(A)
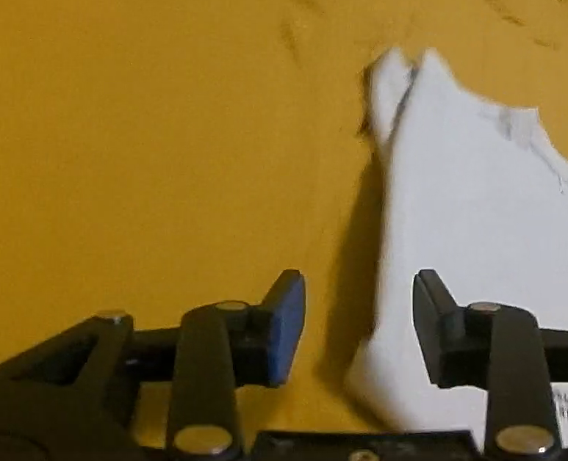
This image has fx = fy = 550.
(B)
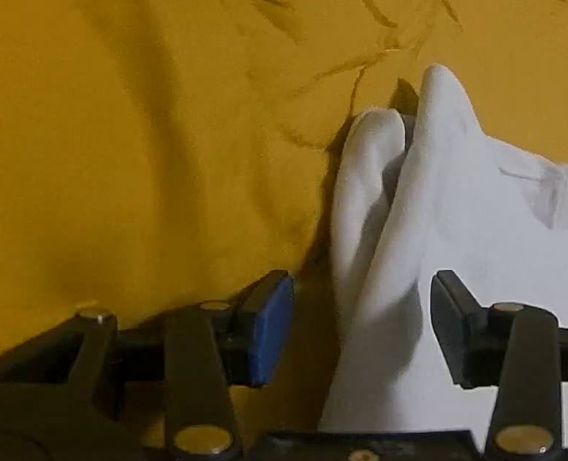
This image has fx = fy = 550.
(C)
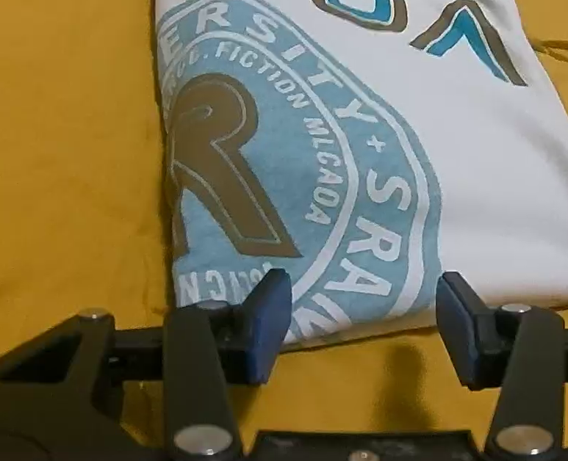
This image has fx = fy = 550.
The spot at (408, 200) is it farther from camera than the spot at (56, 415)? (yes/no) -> yes
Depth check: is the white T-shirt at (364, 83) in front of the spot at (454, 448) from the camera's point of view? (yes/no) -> no
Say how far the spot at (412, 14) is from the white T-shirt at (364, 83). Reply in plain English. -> The estimated distance from the white T-shirt at (364, 83) to the spot at (412, 14) is 11 centimeters.
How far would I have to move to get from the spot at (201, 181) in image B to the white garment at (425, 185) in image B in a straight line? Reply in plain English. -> A straight line from the spot at (201, 181) in image B to the white garment at (425, 185) in image B would be 7 centimeters long.
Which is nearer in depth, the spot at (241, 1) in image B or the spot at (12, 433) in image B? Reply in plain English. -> Measured from the camera, the closer of the spot at (241, 1) in image B and the spot at (12, 433) in image B is the spot at (12, 433) in image B.
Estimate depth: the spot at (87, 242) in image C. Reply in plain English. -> The distance between the lens and the spot at (87, 242) in image C is 18 centimeters.
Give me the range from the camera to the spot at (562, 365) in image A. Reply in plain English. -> The picture puts the spot at (562, 365) in image A at a depth of 9 centimeters.
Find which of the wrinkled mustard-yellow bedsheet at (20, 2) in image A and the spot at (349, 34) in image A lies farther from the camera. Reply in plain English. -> Of the wrinkled mustard-yellow bedsheet at (20, 2) in image A and the spot at (349, 34) in image A, the more remote from the camera is the spot at (349, 34) in image A.
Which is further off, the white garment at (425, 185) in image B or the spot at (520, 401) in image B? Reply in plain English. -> From the camera's viewpoint, the farther of the white garment at (425, 185) in image B and the spot at (520, 401) in image B is the white garment at (425, 185) in image B.
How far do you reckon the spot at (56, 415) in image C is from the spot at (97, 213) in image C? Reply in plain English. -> The spot at (56, 415) in image C and the spot at (97, 213) in image C sit about 13 centimeters from each other.
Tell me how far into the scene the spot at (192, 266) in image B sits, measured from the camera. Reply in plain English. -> The estimated depth of the spot at (192, 266) in image B from the camera is 13 centimeters.
